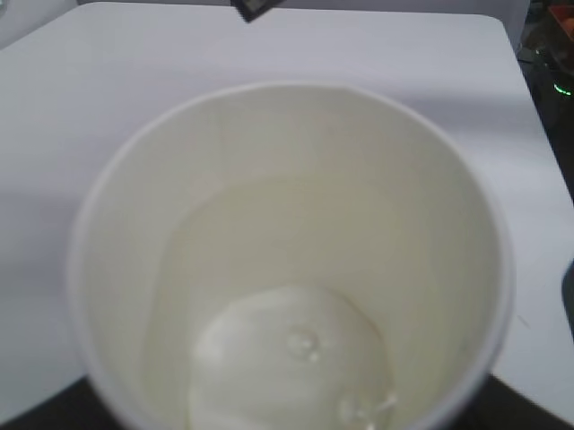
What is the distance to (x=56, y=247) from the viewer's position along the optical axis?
0.26 meters

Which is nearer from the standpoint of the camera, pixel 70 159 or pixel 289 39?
pixel 70 159

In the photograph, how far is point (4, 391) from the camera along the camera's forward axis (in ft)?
0.64

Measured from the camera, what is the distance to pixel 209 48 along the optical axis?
510mm

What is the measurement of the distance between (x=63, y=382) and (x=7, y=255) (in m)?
0.10

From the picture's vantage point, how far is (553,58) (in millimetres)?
1743

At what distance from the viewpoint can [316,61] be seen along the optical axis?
0.47 m

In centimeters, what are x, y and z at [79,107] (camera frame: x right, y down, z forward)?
(-18.8, -8.4, 40.3)

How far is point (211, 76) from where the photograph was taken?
0.45 m

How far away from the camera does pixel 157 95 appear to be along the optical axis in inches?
16.59

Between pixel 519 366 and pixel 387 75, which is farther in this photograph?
pixel 387 75

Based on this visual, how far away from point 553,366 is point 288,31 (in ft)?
1.51

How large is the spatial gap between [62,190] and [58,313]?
0.11m

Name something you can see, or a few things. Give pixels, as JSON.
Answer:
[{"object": "paper cup", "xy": [291, 259]}]

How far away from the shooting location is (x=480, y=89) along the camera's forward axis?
409 mm

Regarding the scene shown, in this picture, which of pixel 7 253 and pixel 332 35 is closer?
pixel 7 253

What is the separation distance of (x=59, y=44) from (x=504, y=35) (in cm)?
52.3

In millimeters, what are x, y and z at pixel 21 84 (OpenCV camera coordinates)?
(-269, -117, 451)
